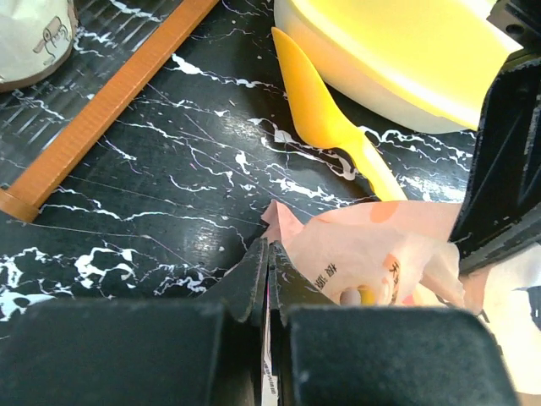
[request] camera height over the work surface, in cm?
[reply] 28.2 centimetres.
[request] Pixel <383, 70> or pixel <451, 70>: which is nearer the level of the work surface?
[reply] Pixel <383, 70>.
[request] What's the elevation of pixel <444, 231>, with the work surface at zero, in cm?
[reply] 16.6 centimetres.
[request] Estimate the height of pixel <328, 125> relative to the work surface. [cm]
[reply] 4.8 centimetres.
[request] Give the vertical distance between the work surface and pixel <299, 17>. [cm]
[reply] 7.6 centimetres.
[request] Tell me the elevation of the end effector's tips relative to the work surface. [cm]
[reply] 13.9 centimetres.
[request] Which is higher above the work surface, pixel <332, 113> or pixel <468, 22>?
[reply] Pixel <468, 22>.
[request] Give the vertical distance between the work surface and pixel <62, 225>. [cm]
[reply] 0.0 centimetres.
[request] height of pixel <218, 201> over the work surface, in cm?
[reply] 0.0 centimetres.
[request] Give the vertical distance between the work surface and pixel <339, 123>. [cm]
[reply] 5.3 centimetres.
